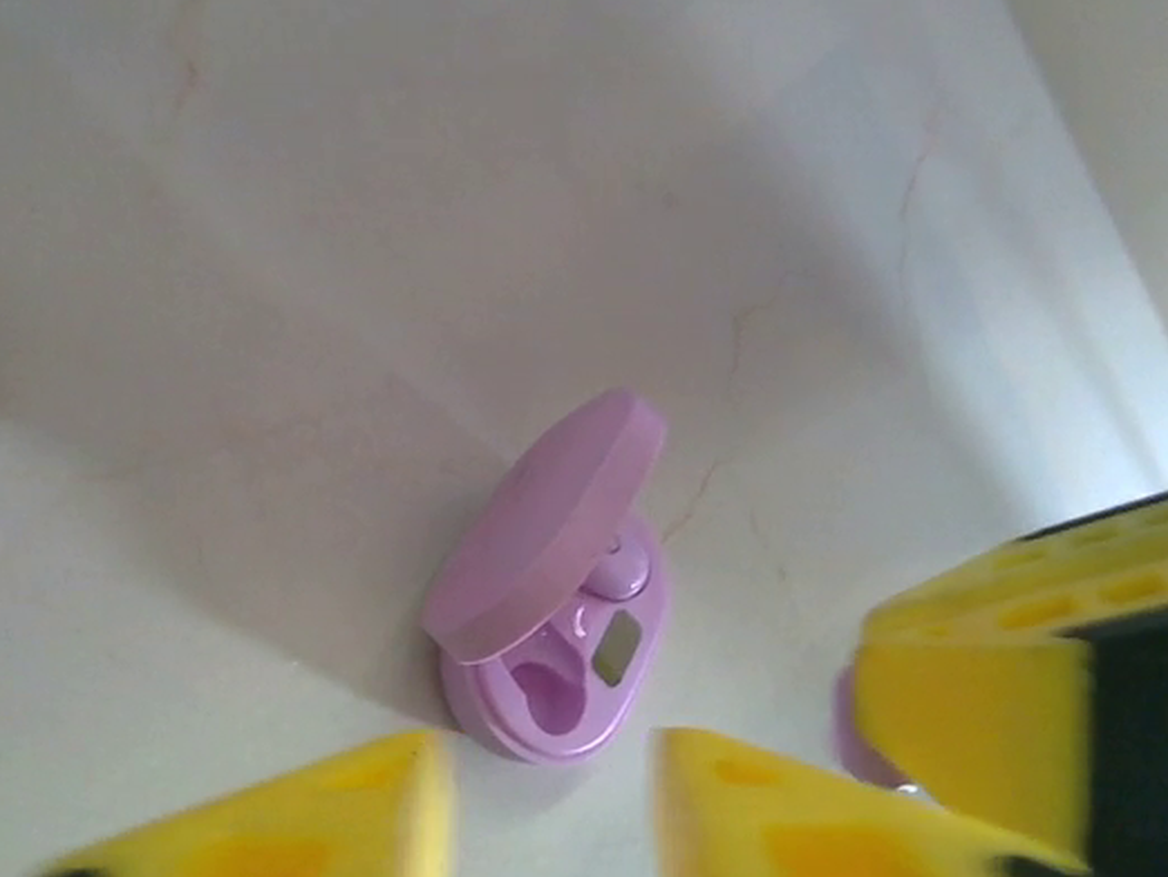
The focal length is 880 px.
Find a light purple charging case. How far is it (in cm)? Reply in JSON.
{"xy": [544, 609], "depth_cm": 13.5}
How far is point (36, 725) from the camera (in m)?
0.13
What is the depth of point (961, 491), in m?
0.32
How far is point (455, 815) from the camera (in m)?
0.17
